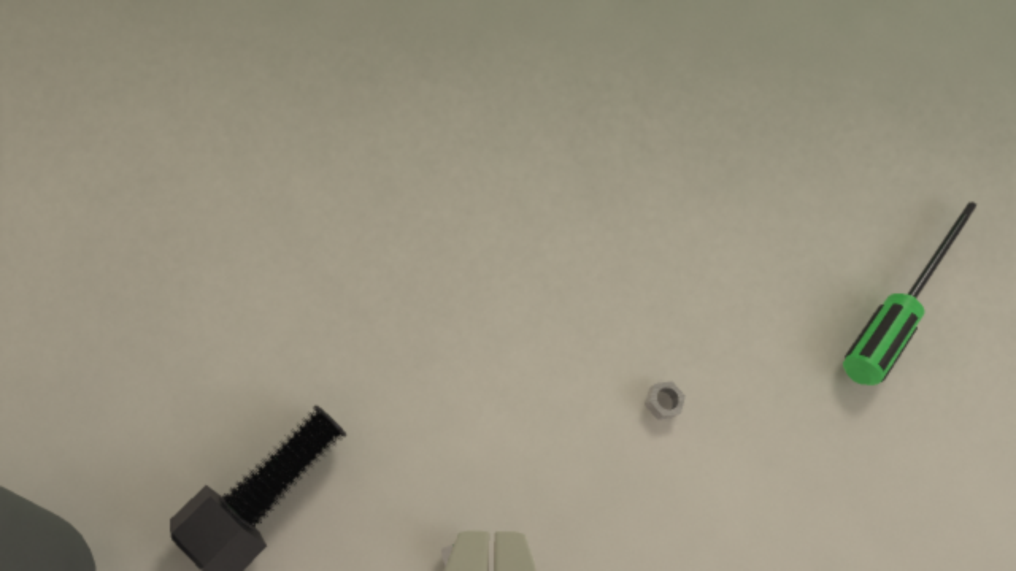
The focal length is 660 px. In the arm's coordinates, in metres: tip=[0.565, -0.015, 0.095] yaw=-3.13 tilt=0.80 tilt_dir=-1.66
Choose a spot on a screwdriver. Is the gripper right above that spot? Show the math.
Screwdriver: pixel (896, 321)
Where the gripper would land if it went straight down: (453, 557)
Error right in the image ≈ 0.177 m
Error up in the image ≈ 0.093 m
Image right, in the arm's axes = (cos(yaw), sin(yaw)) = (cos(-3.13), sin(-3.13)) = (-1.000, -0.012)
Image up, in the arm's axes = (-sin(yaw), cos(yaw)) = (0.012, -1.000)
Move = error right · image right + error up · image up = 0.177 · (-1.000, -0.012) + 0.093 · (0.012, -1.000) = (-0.176, -0.095) m
New position = tip + move = (0.565, -0.015) + (-0.176, -0.095) = (0.389, -0.110) m
Length of the move = √((-0.176)² + (-0.095)²) = 0.200 m
Lined up (within 0.02 m)? 0.200 ≥ 0.02, so no
